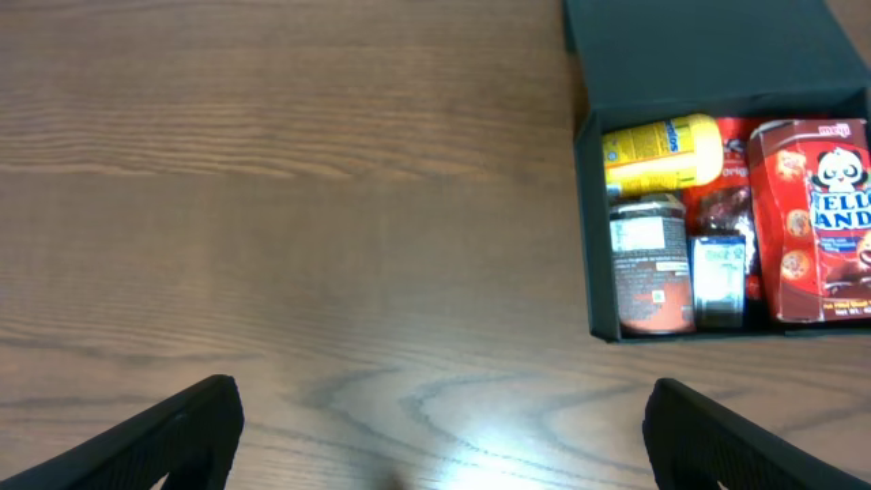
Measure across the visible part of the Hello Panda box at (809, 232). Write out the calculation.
Physical size ≈ 14.1 cm
Edge pixels: (809, 120), (809, 321)
Size in the image = 321 - 120 = 201 px
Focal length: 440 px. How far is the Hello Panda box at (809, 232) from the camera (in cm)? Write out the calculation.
Distance = focal length * physical size / size in the image = 440 * 14.1 / 201 = 30.9 cm
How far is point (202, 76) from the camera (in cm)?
48.3
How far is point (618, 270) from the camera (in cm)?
34.6
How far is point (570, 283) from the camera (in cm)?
40.8
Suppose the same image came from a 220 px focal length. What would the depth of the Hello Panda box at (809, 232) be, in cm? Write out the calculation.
Distance = focal length * physical size / size in the image = 220 * 14.1 / 201 = 15.4 cm
